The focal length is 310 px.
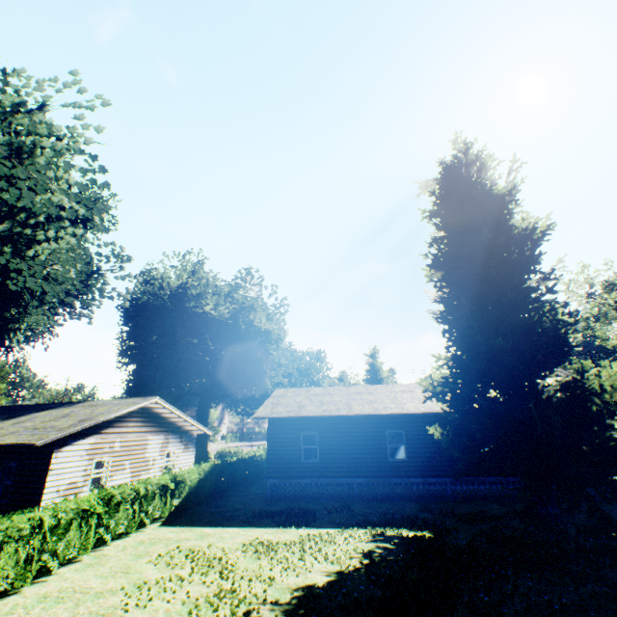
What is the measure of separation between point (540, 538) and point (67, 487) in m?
19.6

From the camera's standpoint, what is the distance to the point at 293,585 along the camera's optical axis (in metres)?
8.23

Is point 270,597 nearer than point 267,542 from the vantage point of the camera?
Yes

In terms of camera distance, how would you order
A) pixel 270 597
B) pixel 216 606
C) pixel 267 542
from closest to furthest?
pixel 216 606
pixel 270 597
pixel 267 542

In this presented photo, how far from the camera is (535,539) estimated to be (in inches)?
427

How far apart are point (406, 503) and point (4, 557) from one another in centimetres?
1585

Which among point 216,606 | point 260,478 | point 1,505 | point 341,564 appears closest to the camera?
point 216,606

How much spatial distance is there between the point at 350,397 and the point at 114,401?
591 inches

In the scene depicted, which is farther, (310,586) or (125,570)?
(125,570)

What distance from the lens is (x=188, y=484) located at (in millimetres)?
16359

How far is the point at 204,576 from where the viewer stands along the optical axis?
8.88 meters

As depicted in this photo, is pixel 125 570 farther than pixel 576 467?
No

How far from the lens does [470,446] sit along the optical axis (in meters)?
13.8

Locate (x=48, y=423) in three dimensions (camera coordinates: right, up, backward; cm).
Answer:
(-1306, -579, -1551)

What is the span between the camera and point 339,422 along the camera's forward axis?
18.5 meters

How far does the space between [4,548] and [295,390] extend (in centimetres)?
1716

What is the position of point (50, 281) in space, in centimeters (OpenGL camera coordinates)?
(-1324, 141, -1584)

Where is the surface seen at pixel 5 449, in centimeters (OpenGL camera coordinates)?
(-1440, -671, -1466)

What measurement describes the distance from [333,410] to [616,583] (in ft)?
40.3

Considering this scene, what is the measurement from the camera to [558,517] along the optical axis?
42.0 feet

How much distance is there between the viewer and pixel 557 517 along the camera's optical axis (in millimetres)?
12758

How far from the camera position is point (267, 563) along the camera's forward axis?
376 inches

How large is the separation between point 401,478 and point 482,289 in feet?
36.2
